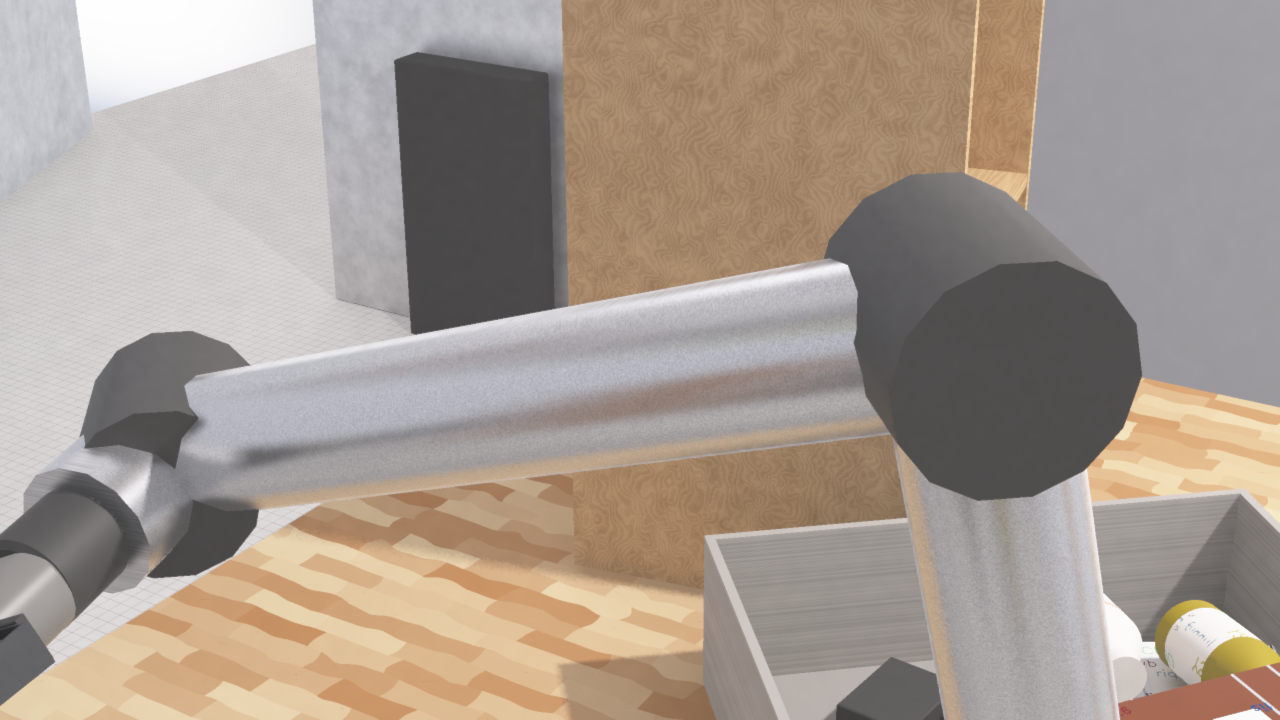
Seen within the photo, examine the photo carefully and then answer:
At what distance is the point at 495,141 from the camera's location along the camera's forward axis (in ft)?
12.654

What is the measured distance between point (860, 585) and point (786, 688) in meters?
0.091

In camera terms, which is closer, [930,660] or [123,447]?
[123,447]

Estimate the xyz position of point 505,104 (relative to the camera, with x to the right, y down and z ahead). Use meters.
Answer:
(-0.287, -0.544, 3.807)

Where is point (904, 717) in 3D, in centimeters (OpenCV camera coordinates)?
(17.2, 23.2, 116.2)

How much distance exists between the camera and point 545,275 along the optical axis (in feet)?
13.025

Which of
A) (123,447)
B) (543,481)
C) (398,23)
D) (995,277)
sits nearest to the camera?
(995,277)

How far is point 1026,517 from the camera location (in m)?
0.617

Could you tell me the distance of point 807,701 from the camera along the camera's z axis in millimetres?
1259

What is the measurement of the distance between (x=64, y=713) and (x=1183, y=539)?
2.656ft

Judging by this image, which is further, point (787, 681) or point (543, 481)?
point (543, 481)

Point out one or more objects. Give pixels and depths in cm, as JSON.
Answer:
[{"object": "bottle", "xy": [1207, 643], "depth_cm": 111.2}]

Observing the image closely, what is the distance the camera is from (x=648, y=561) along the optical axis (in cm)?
141.3

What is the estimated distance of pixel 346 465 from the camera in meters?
0.751

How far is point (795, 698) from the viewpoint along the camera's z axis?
4.142 ft

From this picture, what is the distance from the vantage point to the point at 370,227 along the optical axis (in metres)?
4.249

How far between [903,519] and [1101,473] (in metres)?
0.391

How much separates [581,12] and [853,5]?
196 mm
